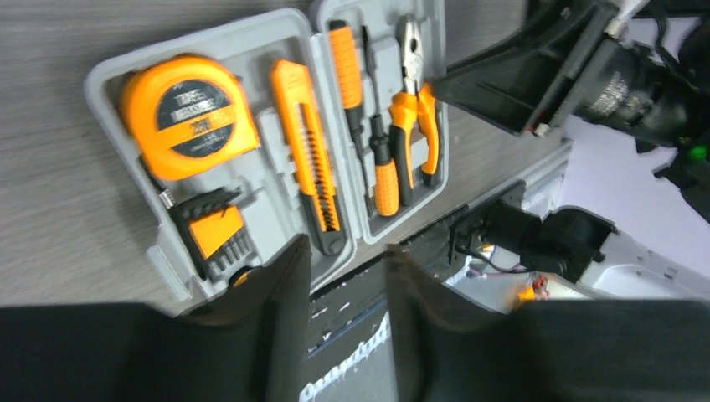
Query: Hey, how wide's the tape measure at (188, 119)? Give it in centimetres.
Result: The tape measure at (188, 119): about 5.8 centimetres.
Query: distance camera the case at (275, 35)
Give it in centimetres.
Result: It's about 20.4 centimetres away.
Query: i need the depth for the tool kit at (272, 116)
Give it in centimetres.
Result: Close to 22.1 centimetres.
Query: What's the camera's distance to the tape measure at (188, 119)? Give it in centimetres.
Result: The depth is 18.1 centimetres.
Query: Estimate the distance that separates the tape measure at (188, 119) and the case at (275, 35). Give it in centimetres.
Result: That's roughly 6.9 centimetres.
